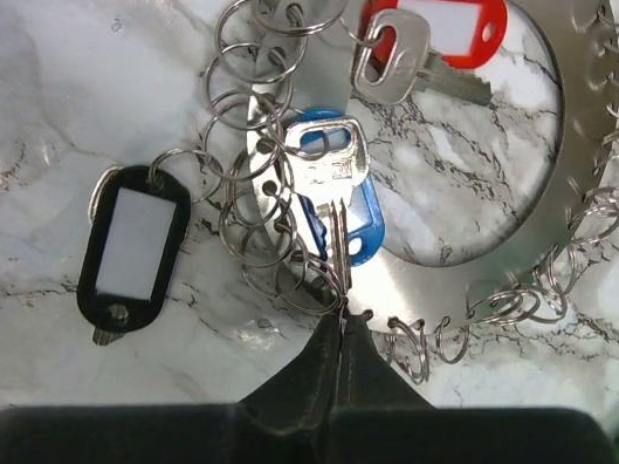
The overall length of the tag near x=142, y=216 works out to 46 millimeters.
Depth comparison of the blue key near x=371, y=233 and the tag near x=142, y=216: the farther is the blue key.
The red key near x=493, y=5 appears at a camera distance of 137 millimeters.
